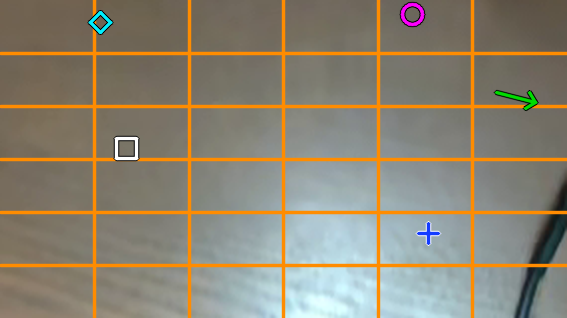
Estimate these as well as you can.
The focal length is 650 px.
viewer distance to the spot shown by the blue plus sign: 8.9 inches.
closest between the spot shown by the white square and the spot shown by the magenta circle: The spot shown by the magenta circle.
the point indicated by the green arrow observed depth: 8.1 inches.
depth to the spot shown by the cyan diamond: 10.0 inches.
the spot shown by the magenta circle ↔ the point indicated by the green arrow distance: 2.0 inches.
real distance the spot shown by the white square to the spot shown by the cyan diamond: 1.8 inches.
